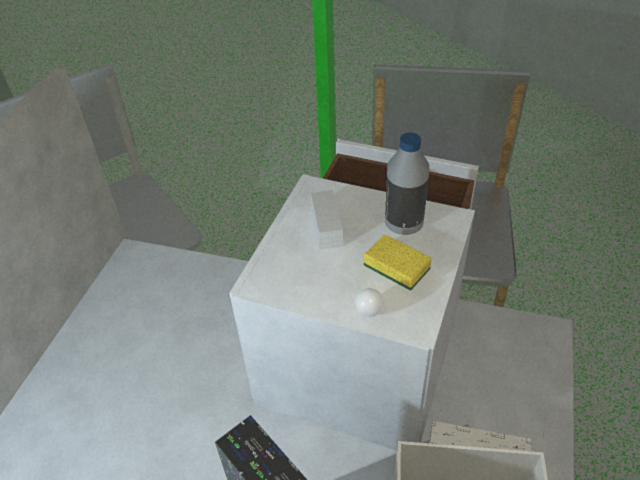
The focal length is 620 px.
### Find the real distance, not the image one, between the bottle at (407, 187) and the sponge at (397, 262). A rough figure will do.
Roughly 0.11 m in a straight line.

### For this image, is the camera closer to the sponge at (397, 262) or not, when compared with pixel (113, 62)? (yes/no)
yes

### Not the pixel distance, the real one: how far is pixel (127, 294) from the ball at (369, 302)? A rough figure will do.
About 0.67 m.

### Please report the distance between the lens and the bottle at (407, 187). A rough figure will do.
The bottle at (407, 187) sits about 0.91 m away.

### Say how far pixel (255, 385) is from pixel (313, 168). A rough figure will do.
About 1.80 m.

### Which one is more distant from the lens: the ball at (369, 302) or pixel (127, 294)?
Pixel (127, 294), I'd say.

